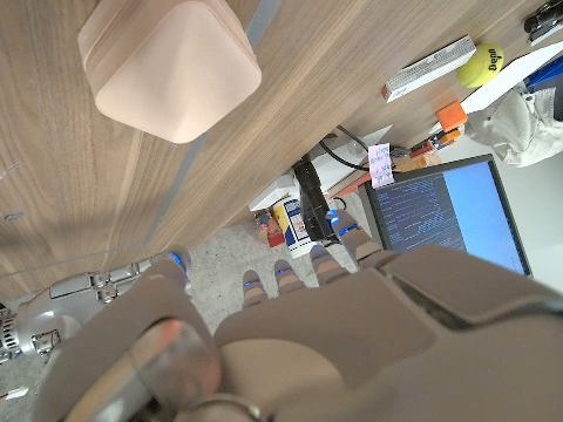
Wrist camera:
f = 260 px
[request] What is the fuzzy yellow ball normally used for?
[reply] It is normally used for playing tennis.
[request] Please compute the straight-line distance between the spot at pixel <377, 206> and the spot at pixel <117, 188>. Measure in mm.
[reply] 472 millimetres.
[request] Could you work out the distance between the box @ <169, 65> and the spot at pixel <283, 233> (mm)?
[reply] 896 millimetres.
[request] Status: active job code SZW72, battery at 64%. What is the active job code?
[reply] The active job code is SZW72.
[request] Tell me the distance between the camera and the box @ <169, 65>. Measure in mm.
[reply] 160 millimetres.
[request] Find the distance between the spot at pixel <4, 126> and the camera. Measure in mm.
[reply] 189 millimetres.
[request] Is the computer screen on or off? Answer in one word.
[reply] On
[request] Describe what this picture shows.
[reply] A robot hand with grey fingers is seen close up near a wooden surface holding a pale pink rounded object, with a lit computer screen, a yellow ball and various small items nearby.
